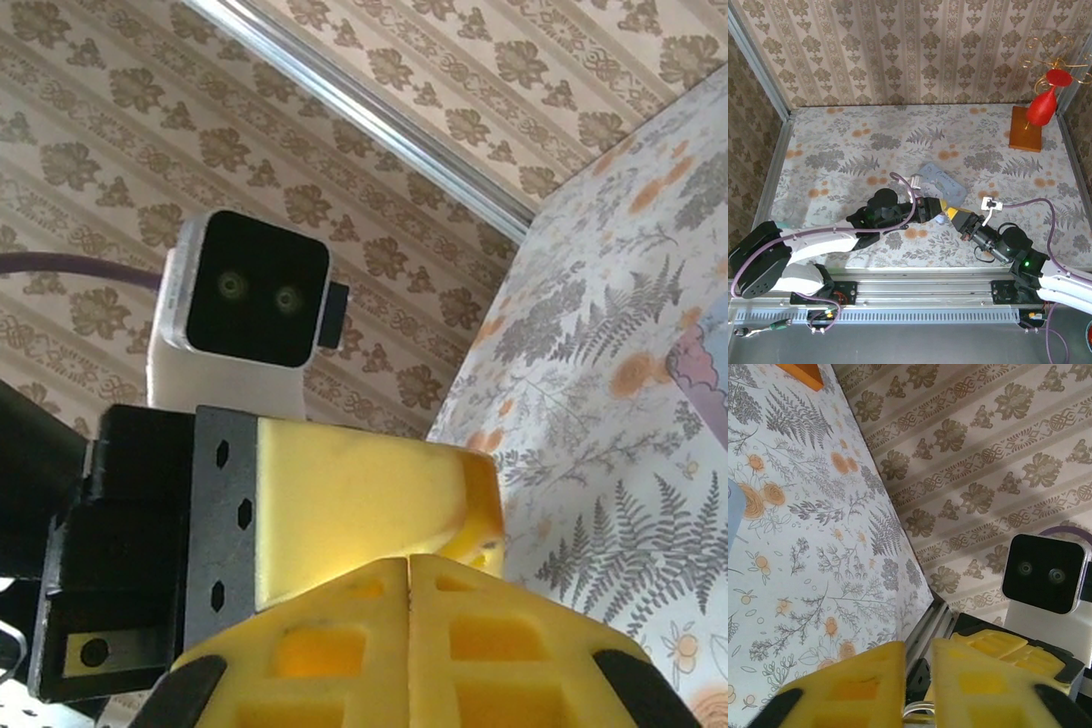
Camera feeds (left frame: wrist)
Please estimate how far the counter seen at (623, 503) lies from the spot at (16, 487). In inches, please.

Looks like 12.7 in.

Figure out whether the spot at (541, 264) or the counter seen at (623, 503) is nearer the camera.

The counter seen at (623, 503) sits closer.

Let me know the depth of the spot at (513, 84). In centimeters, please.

The camera is 74.3 cm from the spot at (513, 84).

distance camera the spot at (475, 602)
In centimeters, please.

It's 7.4 cm away.

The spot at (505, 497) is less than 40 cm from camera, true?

no

